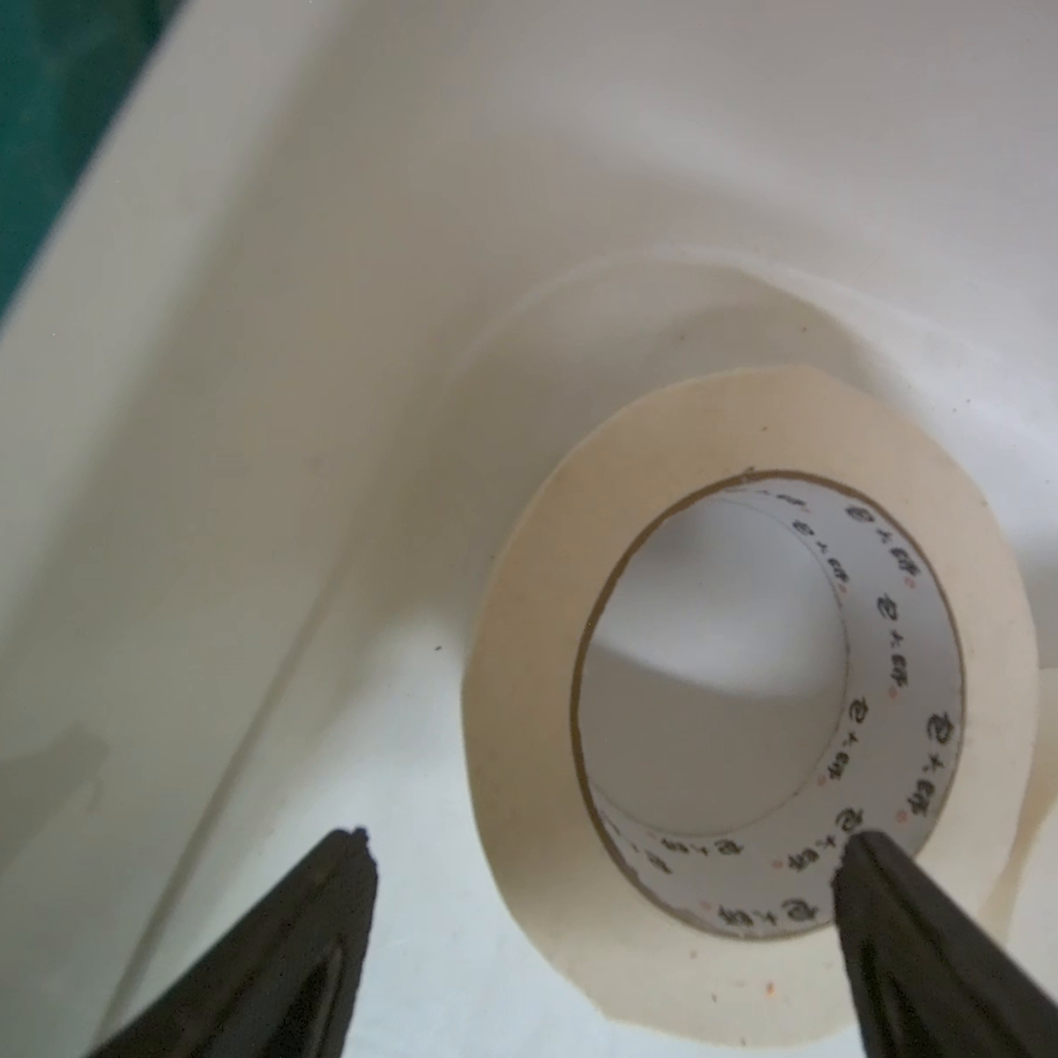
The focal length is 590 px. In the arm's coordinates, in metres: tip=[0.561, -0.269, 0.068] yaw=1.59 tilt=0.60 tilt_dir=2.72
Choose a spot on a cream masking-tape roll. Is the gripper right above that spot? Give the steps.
Cream masking-tape roll: at (678, 923)
Going straight down, the gripper lands at: (596, 840)
Error right in the image ≈ 0.015 m
Error up in the image ≈ -0.015 m
Image right, in the arm's axes = (cos(yaw), sin(yaw)) = (cos(1.59), sin(1.59)) = (-0.019, 1.000)
Image up, in the arm's axes = (-sin(yaw), cos(yaw)) = (-1.000, -0.019)
Move = error right × image right + error up × image up = 0.015 × (-0.019, 1.000) + (-0.015) × (-1.000, -0.019) = (0.015, 0.015) m
New position = tip + move = (0.561, -0.269) + (0.015, 0.015) = (0.576, -0.254) m
Length of the move = √(0.015² + 0.015²) = 0.021 m
Lined up (within 0.02 m)? 0.021 ≥ 0.02, so no
